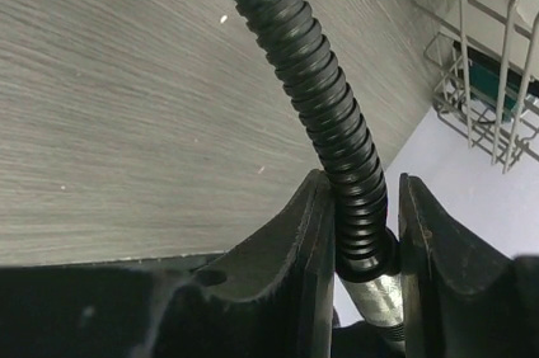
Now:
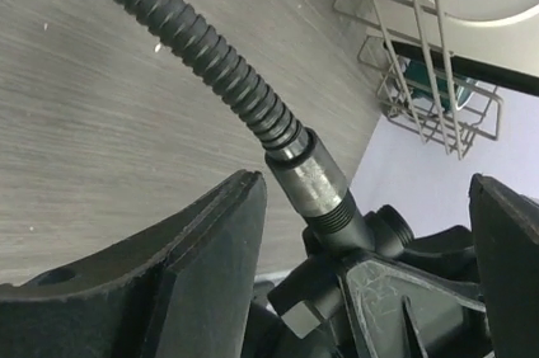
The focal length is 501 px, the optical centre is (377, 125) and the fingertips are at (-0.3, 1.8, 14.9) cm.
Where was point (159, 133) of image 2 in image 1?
[207, 106]
